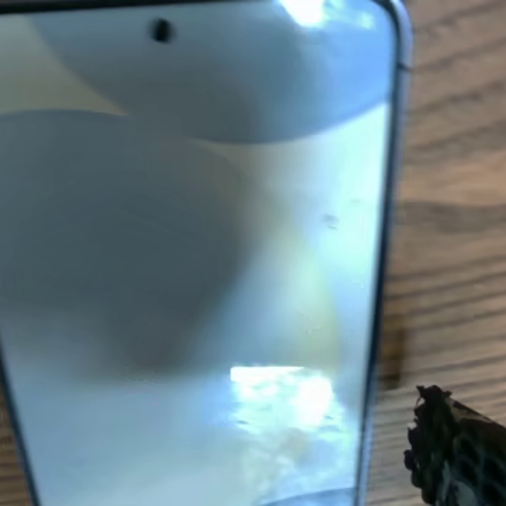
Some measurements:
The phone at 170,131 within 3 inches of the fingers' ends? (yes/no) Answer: Yes.
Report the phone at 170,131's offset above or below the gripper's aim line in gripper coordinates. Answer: Up 2.2 inches.
